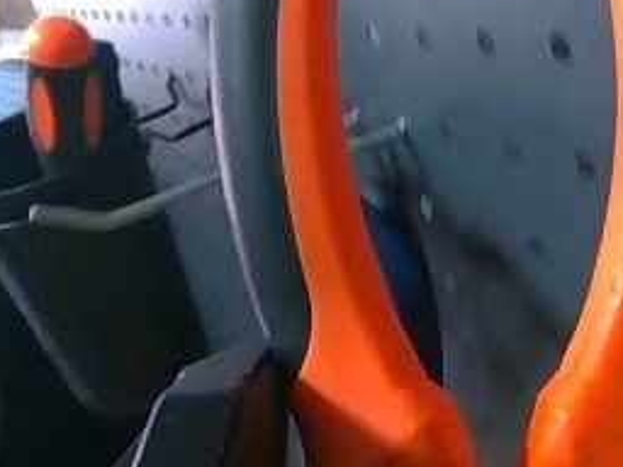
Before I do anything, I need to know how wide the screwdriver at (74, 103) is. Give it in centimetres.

About 3.3 centimetres across.

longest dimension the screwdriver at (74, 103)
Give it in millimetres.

I'd guess 49 millimetres.

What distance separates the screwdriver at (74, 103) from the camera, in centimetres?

The depth is 32.6 centimetres.

